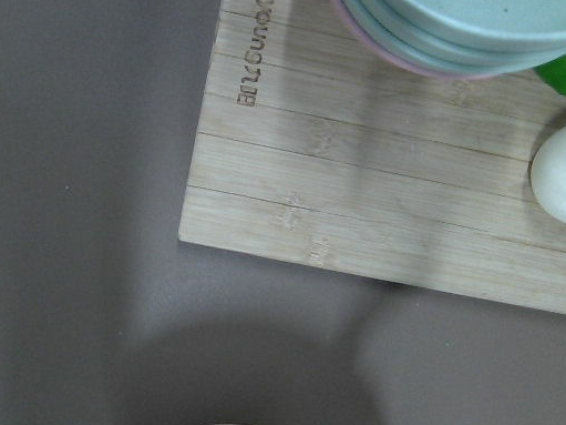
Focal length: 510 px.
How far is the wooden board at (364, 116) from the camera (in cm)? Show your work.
Physical span ≈ 19.4 cm
Opposite edges: (206, 87), (535, 149)
Span in the image = √((535 − 206)² + (149 − 87)²) = 335 px
Distance from the camera = focal length × physical span / span in the image = 510 × 19.4 / 335 = 29.5 cm
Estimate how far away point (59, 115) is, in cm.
30.3
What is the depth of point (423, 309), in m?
0.330
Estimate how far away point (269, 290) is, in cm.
32.5
